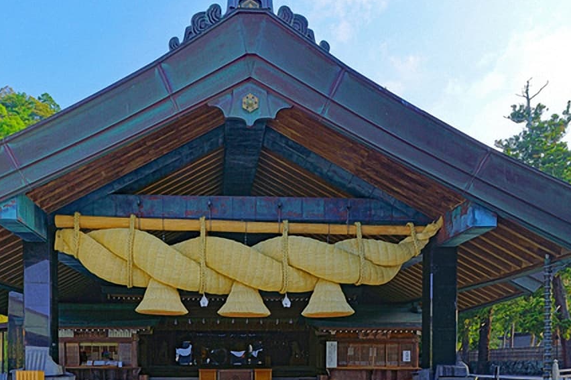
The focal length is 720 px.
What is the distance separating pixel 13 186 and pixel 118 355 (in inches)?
336

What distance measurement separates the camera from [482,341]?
29306 mm

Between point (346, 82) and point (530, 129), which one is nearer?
point (346, 82)

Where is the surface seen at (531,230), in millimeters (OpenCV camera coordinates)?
(3350, 545, 10112)

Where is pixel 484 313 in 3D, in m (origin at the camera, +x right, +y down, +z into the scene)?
(7.48, 4.63, 27.86)

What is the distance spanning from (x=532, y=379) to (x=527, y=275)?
8212 mm

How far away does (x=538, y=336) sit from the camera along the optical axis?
30.0m

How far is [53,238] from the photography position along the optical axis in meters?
11.1

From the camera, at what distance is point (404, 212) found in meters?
12.1

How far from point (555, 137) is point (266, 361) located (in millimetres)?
18848

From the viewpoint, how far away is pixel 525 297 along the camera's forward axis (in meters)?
28.4

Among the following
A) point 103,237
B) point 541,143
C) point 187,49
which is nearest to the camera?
point 187,49

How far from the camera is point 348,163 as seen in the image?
1122cm

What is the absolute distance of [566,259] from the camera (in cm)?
1066

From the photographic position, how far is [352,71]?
9615mm

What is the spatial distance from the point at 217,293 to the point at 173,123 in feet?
9.99

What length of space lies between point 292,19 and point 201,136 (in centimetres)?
257

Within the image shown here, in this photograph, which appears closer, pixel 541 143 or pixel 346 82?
pixel 346 82

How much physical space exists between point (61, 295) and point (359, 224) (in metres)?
8.06

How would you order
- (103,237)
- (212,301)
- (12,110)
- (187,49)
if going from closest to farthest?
(187,49), (103,237), (212,301), (12,110)

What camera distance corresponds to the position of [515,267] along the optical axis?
12069 mm

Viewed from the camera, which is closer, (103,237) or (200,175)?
(103,237)

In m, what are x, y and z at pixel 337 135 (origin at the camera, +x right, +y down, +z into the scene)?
(0.73, -0.78, 10.31)
